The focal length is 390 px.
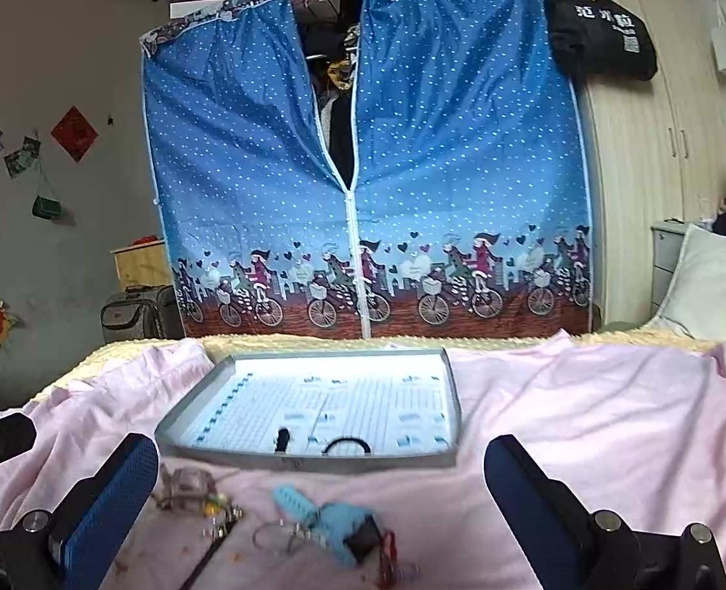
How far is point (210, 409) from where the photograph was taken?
506mm

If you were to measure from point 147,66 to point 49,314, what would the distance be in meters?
1.569

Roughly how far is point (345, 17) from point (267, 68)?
36.3 cm

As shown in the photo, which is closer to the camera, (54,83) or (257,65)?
(257,65)

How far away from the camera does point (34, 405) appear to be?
0.449 meters

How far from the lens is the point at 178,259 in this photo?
1384 mm

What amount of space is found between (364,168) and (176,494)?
1.080m

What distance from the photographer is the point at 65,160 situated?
1919 mm

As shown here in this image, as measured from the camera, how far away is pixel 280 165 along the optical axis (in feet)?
4.014

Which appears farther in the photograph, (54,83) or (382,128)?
(54,83)

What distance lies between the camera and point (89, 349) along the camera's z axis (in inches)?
82.09

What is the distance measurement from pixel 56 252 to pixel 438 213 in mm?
2238

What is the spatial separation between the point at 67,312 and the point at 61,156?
1.047 metres

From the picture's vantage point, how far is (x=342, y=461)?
1.159ft

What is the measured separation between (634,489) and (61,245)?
9.011ft

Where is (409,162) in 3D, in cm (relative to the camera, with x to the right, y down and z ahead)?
(14.8, -40.6, 114.9)

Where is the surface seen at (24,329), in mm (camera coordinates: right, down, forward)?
(-1907, 155, 1599)

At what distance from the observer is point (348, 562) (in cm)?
24.4

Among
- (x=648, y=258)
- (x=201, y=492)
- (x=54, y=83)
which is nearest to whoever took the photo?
(x=201, y=492)

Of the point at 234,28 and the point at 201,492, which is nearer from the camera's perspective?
the point at 201,492

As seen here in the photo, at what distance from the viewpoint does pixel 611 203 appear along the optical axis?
1.096 metres

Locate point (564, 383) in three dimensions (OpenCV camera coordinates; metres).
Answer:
(0.263, 0.108, 0.449)

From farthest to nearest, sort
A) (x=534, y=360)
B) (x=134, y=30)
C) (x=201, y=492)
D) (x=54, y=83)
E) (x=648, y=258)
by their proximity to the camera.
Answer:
(x=134, y=30), (x=54, y=83), (x=648, y=258), (x=534, y=360), (x=201, y=492)
